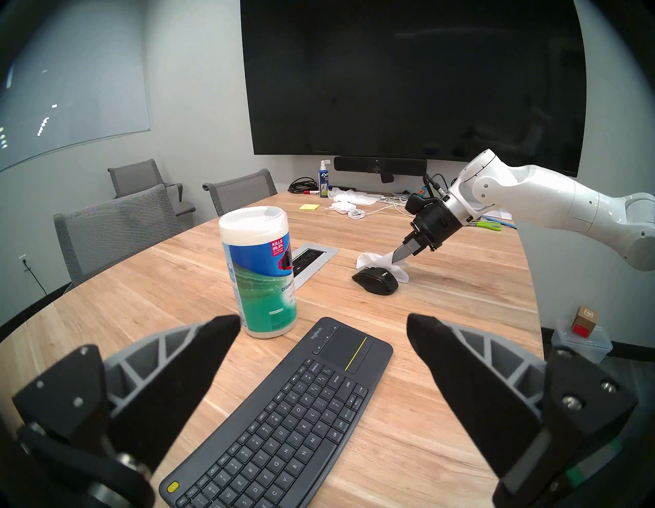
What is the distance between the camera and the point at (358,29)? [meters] 0.977 meters
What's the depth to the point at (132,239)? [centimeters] 88.8 centimeters
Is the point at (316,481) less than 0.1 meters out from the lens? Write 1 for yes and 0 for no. 0
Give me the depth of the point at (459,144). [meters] 1.000 meters
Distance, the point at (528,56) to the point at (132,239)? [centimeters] 169.8 centimeters
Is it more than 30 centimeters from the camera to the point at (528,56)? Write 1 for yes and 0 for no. 1
